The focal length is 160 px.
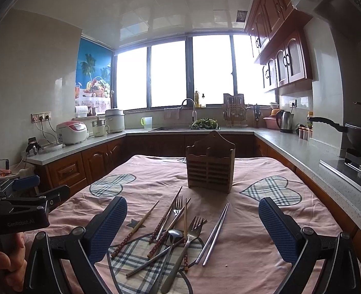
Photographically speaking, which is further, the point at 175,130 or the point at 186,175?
the point at 175,130

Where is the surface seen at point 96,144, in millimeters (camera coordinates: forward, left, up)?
(1319, 787, 27)

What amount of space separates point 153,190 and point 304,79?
1180 millimetres

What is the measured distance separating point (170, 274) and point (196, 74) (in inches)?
95.20

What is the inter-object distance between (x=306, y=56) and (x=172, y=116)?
1.790 metres

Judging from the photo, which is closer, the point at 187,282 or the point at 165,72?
the point at 187,282

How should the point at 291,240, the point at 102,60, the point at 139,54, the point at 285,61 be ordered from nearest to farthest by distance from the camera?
the point at 291,240, the point at 285,61, the point at 102,60, the point at 139,54

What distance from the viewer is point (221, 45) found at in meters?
2.015

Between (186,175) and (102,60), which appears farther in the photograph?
(102,60)

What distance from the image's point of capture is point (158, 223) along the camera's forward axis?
1.122 feet

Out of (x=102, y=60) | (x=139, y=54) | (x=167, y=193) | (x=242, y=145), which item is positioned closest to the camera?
(x=167, y=193)

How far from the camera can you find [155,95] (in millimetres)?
2430

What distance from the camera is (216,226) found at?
0.315m

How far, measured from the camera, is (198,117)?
6.857 feet

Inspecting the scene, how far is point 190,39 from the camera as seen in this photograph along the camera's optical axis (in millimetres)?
2067

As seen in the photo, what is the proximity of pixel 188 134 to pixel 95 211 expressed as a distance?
1.329 m

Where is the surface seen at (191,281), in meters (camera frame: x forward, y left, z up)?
(0.183, -0.013, -0.214)

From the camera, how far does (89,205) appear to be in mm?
396

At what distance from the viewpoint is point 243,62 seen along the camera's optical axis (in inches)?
78.68

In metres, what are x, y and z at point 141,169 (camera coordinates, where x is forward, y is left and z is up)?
(0.720, 0.185, -0.102)

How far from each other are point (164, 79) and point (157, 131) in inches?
40.96

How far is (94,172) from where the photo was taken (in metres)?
1.294

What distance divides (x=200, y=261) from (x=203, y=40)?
104.02 inches
